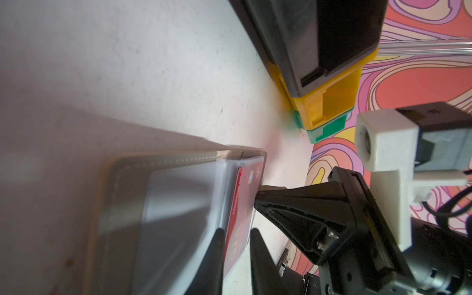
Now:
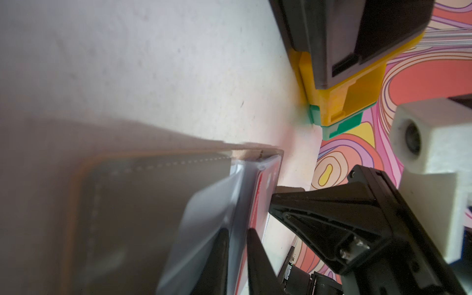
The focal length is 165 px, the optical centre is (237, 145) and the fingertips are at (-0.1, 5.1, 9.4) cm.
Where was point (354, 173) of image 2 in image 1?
[333, 174]
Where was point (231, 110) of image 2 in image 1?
[211, 116]
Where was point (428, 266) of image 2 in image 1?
[384, 252]
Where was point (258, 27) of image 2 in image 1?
[234, 48]
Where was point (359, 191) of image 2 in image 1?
[332, 189]
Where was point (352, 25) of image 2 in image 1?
[311, 46]
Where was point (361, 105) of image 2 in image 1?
[340, 111]
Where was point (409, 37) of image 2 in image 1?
[364, 54]
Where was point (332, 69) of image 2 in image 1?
[301, 81]
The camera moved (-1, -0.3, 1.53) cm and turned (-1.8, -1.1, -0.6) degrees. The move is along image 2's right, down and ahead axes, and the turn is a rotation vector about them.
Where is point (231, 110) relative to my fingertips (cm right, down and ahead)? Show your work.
Same point in image 1: (211, 116)
Lens distortion: small
With the camera's turn undone = (211, 116) rotated by (1.8, 1.1, 0.6) degrees = (214, 110)
Parallax in x = 214 − 231 = -17 px
Pixels from centre = 214 − 237 = -23 px
Depth = (focal length × move right − pixels from centre × move ahead) / parallax = (165 × (-1) − (-23) × 1.53) / (-17) = (-165 − (-35.19)) / (-17) = -129.81 / (-17) = 7.6 cm
Right of the camera = (x − centre x) × depth / focal length = (231 − 237) × 7.6 / 165 = -0.3 cm
Down from the camera = (y − centre y) × depth / focal length = (110 − 145) × 7.6 / 165 = -1.6 cm
Offset = (right, down, depth) − fingertips = (-0.3, -1.6, 7.6) − (-0.1, 5.1, 9.4) = (-0.2, -6.7, -1.8) cm
Is that point where the fingertips would close? no
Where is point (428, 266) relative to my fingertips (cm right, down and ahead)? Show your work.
Same point in image 1: (384, 252)
Lens distortion: small
With the camera's turn undone = (384, 252) rotated by (1.8, 1.1, 0.6) degrees = (386, 248)
Parallax in x = 386 − 428 = -42 px
Pixels from centre = 386 − 237 = 149 px
Depth = (focal length × move right − pixels from centre × move ahead) / parallax = (165 × (-1) − 149 × 1.53) / (-42) = (-165 − 227.97) / (-42) = -392.97 / (-42) = 9.4 cm
Right of the camera ≈ 10.9 cm
Down from the camera ≈ 6.4 cm
Offset = (right, down, depth) − fingertips = (10.9, 6.4, 9.4) − (-0.1, 5.1, 9.4) = (11.0, 1.3, 0.0) cm
Is that point where the fingertips would close? no
